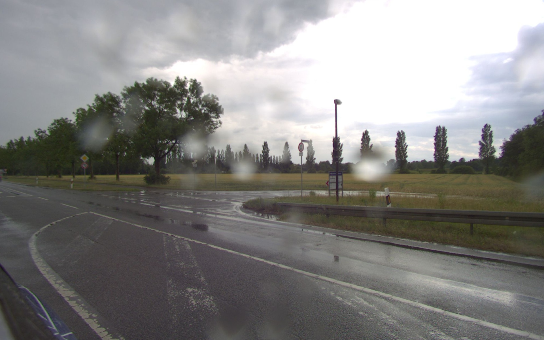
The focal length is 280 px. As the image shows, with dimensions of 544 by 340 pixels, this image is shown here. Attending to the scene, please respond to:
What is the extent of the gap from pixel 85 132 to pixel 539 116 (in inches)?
2949

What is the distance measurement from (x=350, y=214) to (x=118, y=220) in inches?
288

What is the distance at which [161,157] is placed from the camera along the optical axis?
114 feet

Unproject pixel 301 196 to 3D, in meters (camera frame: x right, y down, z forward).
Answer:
(2.37, 1.87, 20.02)

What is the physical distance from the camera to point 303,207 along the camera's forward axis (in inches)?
406

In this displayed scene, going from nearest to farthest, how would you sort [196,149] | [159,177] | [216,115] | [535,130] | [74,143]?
[196,149] → [159,177] → [216,115] → [535,130] → [74,143]

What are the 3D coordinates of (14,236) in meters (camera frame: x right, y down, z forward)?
(-6.05, 1.56, 6.73)

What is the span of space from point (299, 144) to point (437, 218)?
1130 cm

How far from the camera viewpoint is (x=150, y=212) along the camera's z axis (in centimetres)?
1111

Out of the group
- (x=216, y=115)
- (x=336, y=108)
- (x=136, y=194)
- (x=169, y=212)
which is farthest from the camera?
(x=216, y=115)

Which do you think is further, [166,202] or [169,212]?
[166,202]

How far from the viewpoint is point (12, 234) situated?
6962 millimetres

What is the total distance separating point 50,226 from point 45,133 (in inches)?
2051

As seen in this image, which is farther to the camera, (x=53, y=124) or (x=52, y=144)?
(x=53, y=124)

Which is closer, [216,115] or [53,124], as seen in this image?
[216,115]

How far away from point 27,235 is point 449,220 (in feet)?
33.3

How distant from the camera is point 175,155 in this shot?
1647 inches

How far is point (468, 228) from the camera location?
282 inches

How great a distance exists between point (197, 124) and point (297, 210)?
28.2 m

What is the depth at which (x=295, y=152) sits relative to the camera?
58.3 feet

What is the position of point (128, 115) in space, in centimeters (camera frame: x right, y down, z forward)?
(-1562, -587, 3179)

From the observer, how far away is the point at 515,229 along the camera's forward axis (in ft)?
23.2

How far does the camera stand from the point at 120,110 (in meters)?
34.3
